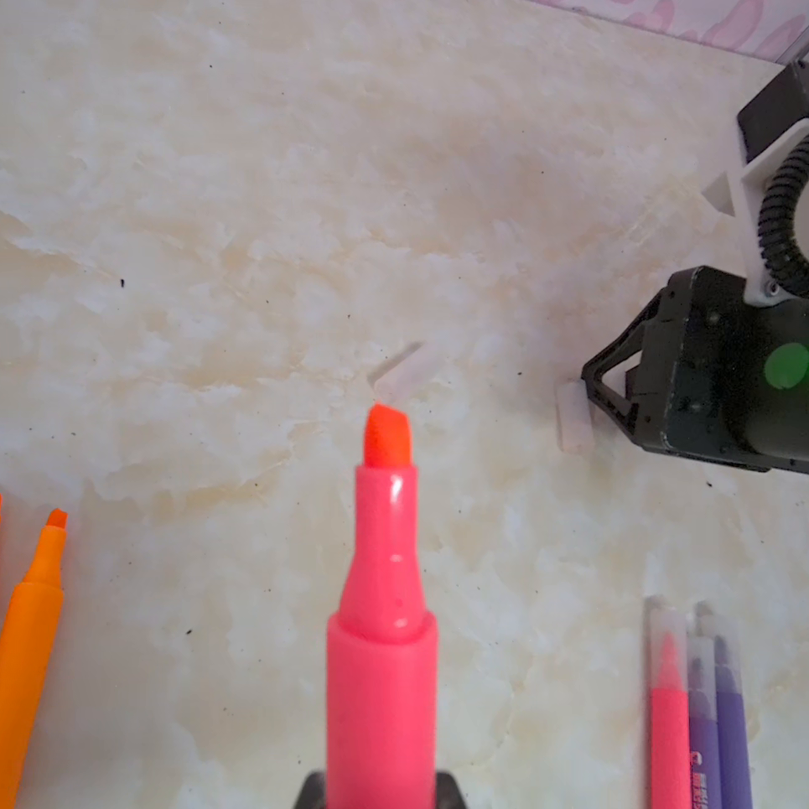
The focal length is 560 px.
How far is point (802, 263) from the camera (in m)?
0.196
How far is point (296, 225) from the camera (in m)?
0.290
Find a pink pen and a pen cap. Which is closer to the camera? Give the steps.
Pink pen: pixel (382, 625), depth: about 6.9 cm
Pen cap: pixel (667, 625), depth: about 27.9 cm
Compare the depths: 6.9 < 27.9
Closer to the camera: pink pen
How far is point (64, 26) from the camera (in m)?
0.283
